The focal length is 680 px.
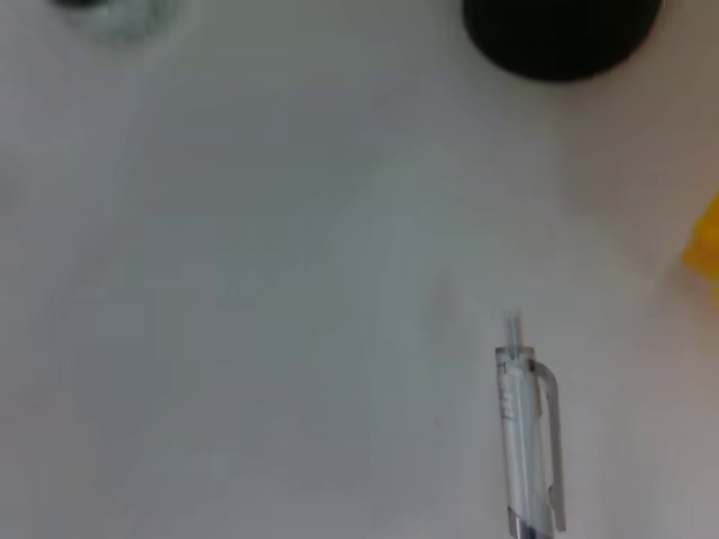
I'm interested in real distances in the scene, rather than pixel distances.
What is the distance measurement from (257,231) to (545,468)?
0.15 metres

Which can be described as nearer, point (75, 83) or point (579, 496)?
point (579, 496)

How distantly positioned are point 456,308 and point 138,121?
0.17 meters

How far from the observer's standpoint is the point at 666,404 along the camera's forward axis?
23.8cm

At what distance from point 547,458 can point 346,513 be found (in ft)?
0.24

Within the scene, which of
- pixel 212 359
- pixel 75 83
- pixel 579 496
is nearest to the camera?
pixel 579 496

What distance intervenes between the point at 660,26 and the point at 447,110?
0.305 ft

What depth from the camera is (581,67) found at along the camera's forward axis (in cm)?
27.6

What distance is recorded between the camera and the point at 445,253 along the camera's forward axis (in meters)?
0.27

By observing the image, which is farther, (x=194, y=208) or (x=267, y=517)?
(x=194, y=208)

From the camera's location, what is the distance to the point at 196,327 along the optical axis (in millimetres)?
278

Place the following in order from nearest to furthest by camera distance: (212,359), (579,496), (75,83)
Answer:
(579,496)
(212,359)
(75,83)

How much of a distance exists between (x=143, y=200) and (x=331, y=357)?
11.3 cm

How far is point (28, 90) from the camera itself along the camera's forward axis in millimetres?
331

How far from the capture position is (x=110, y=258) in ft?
0.97

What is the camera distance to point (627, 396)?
241 mm

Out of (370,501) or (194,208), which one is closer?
(370,501)

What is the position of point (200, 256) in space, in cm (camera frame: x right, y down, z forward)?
(-7.0, -0.6, 28.8)

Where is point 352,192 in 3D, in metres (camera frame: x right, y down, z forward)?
(-0.006, -0.033, 0.285)

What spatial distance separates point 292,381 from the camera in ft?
0.87

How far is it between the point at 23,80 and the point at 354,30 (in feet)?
0.54

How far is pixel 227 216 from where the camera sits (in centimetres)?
29.2

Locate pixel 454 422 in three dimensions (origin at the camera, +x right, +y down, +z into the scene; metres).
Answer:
(0.032, 0.055, 0.248)
